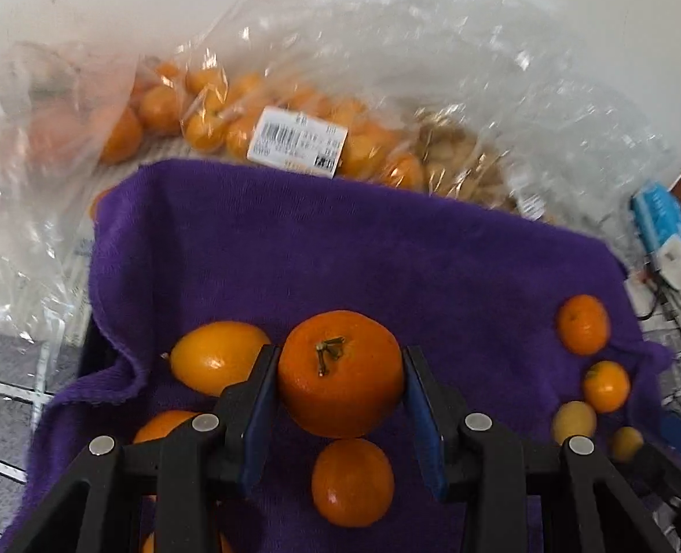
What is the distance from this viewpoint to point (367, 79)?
227mm

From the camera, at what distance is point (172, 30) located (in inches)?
8.56

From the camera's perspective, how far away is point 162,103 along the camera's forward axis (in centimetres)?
20.2

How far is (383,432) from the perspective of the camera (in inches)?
5.88

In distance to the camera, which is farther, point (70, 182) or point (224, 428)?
point (70, 182)

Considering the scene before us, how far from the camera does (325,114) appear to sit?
0.213m

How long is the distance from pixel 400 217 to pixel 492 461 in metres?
0.149

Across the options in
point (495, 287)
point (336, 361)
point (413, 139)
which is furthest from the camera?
point (413, 139)

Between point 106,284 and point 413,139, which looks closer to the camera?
point 106,284

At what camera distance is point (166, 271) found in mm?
154

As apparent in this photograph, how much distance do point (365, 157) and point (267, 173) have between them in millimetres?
73

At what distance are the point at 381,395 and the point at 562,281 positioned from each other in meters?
0.202

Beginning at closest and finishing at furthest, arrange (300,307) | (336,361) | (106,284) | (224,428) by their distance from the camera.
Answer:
(224,428), (336,361), (106,284), (300,307)

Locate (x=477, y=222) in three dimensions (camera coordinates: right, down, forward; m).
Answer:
(0.083, -0.032, 0.203)

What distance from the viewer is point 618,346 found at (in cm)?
19.8

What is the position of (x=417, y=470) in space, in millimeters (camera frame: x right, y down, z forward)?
(35, 88, 142)

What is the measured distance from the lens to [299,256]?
0.186 metres

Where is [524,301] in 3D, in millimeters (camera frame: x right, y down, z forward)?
(122, 17, 214)

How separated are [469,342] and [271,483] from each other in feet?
0.414

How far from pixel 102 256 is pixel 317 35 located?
0.191m

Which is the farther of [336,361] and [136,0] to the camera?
[136,0]

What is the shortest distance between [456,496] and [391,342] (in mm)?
53

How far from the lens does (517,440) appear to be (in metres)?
0.068
